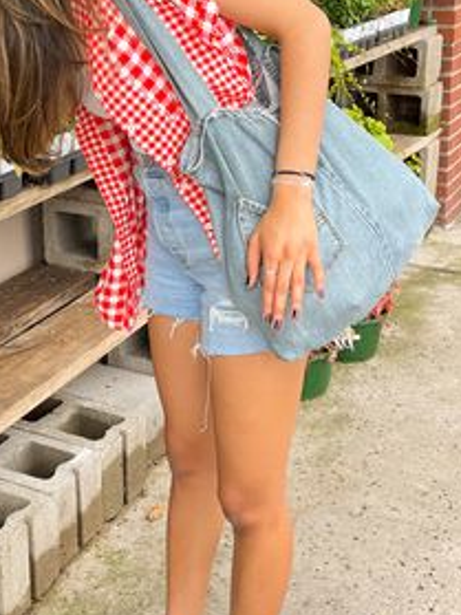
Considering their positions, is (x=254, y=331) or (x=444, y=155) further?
(x=444, y=155)

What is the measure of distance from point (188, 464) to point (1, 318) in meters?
1.08

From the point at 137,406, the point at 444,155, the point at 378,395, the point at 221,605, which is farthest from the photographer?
the point at 444,155

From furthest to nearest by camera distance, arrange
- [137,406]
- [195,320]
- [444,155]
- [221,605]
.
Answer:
[444,155], [137,406], [221,605], [195,320]

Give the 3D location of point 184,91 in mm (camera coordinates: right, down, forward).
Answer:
(-63, -294, 1369)

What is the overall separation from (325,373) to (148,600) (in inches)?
41.8

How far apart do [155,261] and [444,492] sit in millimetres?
1452

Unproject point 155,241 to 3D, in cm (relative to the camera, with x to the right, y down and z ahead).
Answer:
(-12, -10, 160)

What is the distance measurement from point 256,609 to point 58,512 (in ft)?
2.46

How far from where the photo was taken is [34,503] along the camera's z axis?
230cm

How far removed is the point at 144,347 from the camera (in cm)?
311

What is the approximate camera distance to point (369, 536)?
260cm

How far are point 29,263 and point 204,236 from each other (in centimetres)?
165

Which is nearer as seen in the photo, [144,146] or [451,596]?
[144,146]

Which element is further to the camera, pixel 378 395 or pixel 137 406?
pixel 378 395

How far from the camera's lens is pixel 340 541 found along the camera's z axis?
2.58 metres

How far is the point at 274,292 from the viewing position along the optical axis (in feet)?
4.62

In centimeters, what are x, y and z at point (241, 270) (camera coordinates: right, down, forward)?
(1, -5, 143)

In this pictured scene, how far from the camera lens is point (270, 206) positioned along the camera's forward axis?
1.40 m

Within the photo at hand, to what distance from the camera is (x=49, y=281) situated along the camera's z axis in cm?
295

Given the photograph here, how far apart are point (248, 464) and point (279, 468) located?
0.06 metres

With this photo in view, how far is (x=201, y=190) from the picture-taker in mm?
1463

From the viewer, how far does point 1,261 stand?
2.93 m
